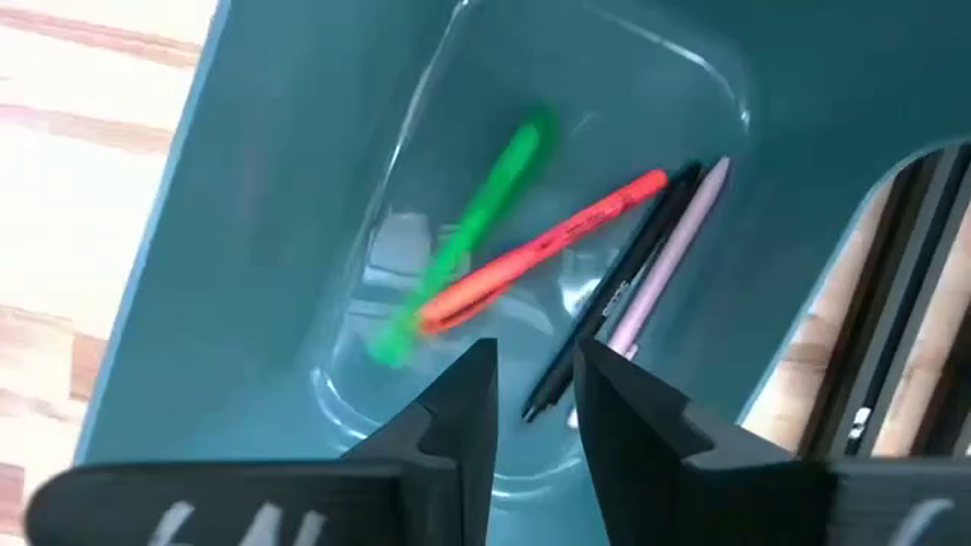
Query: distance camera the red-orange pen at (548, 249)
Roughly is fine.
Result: 23 cm
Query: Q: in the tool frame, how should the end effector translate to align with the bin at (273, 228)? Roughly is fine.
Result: 9 cm to the left / 1 cm up
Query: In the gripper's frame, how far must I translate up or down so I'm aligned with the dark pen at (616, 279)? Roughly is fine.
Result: 3 cm down
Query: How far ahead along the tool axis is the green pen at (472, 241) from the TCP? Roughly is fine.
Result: 13 cm
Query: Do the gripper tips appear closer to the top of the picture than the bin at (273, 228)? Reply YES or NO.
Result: NO
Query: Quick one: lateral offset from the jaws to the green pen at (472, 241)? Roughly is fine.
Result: 2 cm to the left
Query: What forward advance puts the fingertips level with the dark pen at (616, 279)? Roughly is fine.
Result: 12 cm
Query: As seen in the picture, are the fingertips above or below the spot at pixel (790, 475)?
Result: Above
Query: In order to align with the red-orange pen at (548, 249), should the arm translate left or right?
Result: Right
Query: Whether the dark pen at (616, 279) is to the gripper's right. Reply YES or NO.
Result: YES
